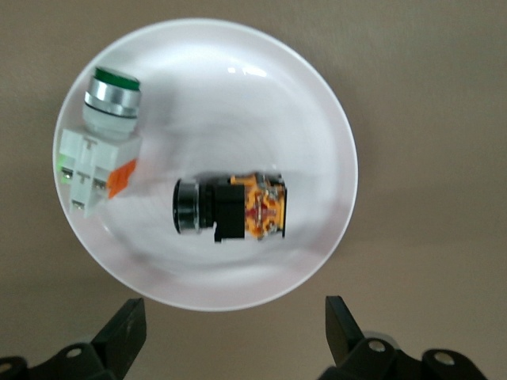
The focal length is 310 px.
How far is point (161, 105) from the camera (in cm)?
18.6
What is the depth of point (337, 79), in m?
0.18
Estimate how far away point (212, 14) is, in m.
0.17
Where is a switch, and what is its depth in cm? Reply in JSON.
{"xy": [234, 208], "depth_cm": 18.0}
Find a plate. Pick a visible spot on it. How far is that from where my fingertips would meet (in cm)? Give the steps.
Where the fingertips would meet: at (235, 302), depth ~ 16.4 cm
Plate: at (317, 119), depth ~ 18.3 cm
Ahead = object depth - fingertip depth = 18.3 - 16.4 = 1.9 cm
Right of the fingertips ~ 4.8 cm
Down from the fingertips ~ -10.3 cm
Distance = sqrt(ahead**2 + right**2 + down**2) = sqrt(1.9**2 + 4.8**2 + (-10.3)**2) = 11.5 cm
